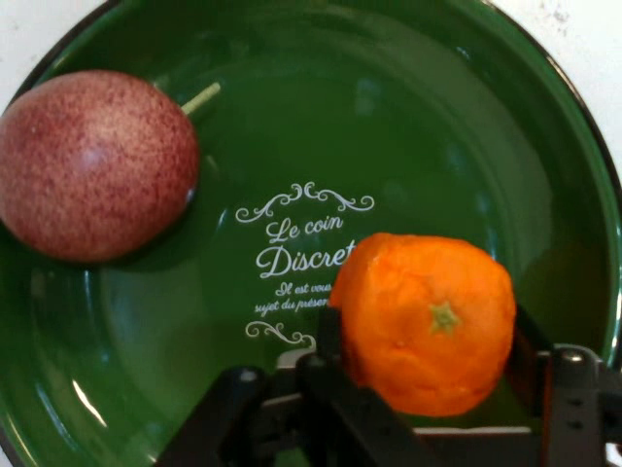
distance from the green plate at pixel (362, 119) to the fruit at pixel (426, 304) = 3.9 inches
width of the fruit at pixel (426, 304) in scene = 1.8 inches
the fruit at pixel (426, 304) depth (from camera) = 6.3 inches
